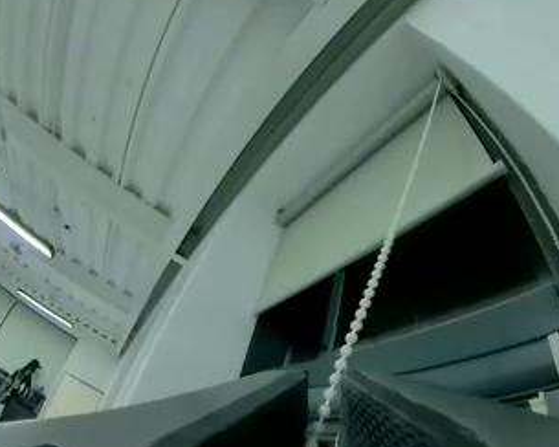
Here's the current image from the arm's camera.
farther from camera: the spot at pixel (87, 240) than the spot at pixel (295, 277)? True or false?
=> True
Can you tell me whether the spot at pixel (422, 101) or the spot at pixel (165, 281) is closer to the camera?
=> That would be the spot at pixel (422, 101).
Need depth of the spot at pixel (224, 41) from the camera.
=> It's about 103.1 cm away.
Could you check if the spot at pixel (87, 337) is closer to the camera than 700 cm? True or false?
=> True
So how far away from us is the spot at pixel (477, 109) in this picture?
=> Close to 48.3 cm.
